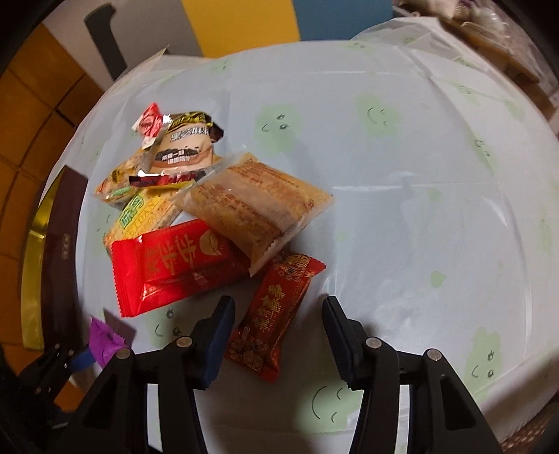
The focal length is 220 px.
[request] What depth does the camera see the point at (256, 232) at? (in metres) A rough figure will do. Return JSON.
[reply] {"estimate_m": 0.11}
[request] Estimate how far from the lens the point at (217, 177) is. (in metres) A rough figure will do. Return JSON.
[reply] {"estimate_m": 0.14}
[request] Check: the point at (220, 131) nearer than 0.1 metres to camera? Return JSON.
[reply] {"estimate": false}
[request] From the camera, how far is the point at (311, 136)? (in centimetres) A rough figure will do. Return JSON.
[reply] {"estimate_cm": 16}
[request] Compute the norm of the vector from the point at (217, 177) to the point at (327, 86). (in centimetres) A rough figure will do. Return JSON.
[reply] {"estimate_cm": 15}
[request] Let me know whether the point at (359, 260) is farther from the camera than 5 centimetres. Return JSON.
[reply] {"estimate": true}
